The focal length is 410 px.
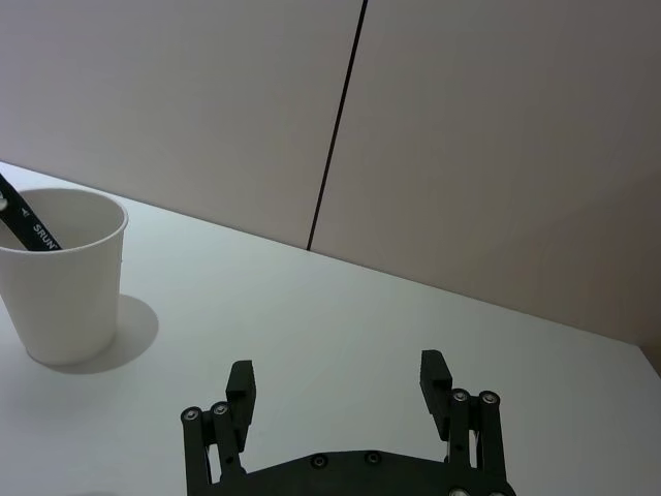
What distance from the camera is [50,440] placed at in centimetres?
26.8

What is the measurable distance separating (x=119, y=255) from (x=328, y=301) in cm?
22.6

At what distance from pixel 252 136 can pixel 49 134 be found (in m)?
0.271

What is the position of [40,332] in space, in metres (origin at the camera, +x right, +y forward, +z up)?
(-0.199, 0.279, -0.058)

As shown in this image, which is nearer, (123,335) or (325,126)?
(123,335)

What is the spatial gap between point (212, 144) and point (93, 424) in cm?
30.9

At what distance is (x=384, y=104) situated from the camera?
0.409m

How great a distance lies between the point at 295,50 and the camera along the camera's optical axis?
15.76 inches

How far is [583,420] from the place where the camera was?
1.264ft

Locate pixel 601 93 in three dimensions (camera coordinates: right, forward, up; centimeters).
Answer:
(24.4, 35.9, 13.8)

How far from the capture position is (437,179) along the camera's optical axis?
43.5 centimetres

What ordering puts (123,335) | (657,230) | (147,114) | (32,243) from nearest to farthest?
(32,243) < (123,335) < (657,230) < (147,114)

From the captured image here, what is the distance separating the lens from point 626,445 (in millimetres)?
371

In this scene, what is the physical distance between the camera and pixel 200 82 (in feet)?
1.429

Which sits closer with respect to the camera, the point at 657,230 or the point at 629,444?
the point at 629,444

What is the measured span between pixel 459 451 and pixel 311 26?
1.249 feet

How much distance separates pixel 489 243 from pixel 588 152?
13.1cm

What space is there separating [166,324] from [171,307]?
0.078ft

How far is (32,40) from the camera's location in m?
0.448

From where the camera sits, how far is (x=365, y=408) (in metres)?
0.343

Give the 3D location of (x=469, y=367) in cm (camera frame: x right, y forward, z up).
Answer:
(14.3, 41.0, -12.0)

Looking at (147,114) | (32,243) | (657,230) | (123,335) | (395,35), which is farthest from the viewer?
(147,114)

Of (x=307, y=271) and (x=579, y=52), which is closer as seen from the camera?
(x=579, y=52)
